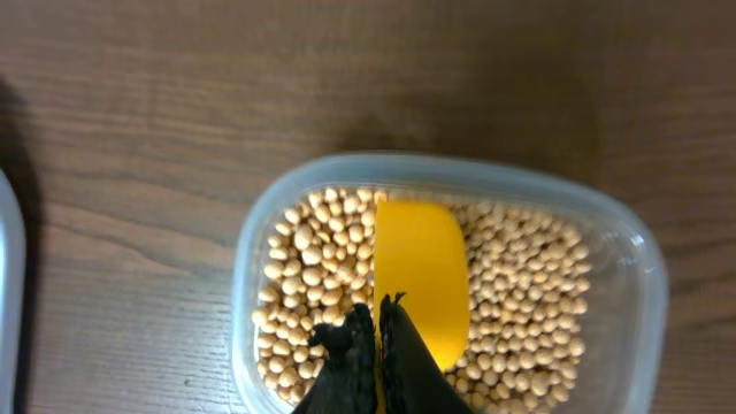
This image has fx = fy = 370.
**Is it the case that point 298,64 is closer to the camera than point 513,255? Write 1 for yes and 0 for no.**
0

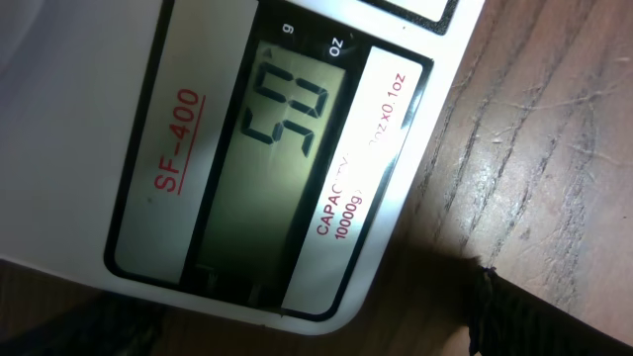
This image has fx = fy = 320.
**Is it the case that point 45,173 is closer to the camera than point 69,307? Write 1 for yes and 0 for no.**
1

